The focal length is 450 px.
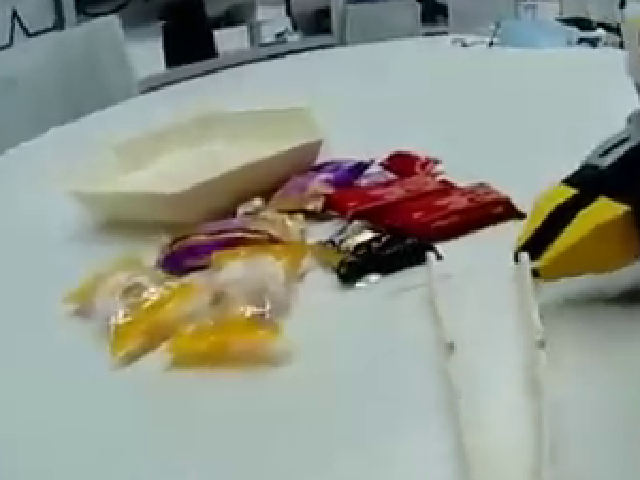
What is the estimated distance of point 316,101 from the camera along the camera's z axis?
0.61 m

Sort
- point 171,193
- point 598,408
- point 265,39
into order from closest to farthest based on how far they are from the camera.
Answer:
point 598,408, point 171,193, point 265,39

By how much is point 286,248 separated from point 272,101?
1.562 ft

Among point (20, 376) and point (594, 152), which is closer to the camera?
point (20, 376)

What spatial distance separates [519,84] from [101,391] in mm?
700

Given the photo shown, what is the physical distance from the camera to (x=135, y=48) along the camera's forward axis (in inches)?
85.46

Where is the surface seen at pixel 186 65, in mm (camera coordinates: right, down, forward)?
(-748, -981, 2297)

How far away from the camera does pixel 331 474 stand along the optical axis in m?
0.13

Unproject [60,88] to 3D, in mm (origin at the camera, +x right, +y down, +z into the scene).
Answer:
(-695, -422, 1012)

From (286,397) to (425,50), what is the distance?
1119mm

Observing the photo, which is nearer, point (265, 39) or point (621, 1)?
point (621, 1)

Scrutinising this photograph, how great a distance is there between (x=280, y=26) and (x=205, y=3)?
0.53 m

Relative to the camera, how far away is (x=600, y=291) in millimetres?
186

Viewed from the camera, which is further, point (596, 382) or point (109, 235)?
point (109, 235)

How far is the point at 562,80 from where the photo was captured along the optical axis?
26.87 inches

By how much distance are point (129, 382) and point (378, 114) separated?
1.356ft

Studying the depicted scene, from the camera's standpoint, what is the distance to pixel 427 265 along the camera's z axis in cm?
22.0

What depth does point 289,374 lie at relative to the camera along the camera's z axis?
17.2 centimetres

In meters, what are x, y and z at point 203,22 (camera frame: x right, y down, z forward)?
(-0.699, -1.290, 2.373)

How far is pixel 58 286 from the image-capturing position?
0.859ft

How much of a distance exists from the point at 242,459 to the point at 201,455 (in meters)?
0.02

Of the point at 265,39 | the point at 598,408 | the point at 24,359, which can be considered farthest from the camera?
the point at 265,39

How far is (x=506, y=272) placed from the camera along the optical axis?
21.1 centimetres
